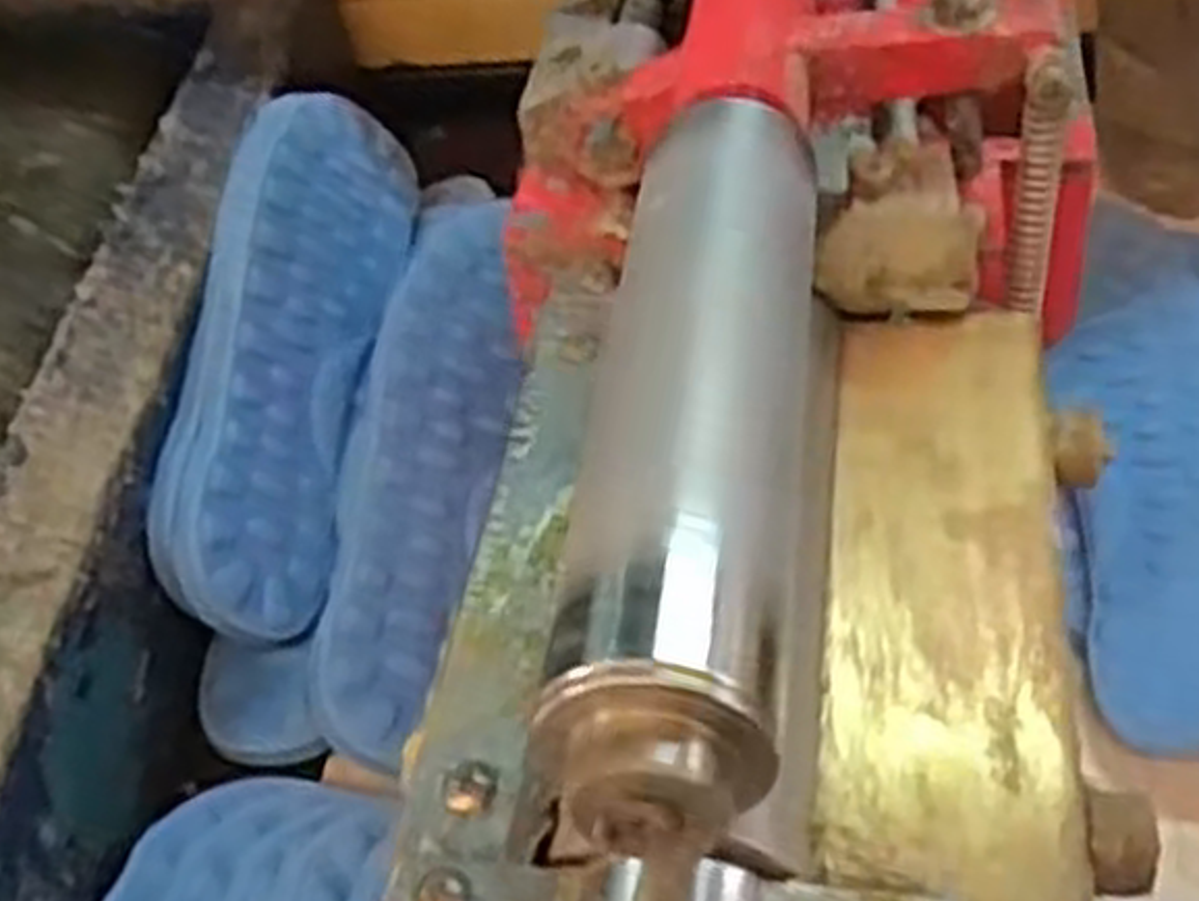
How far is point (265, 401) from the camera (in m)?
0.563
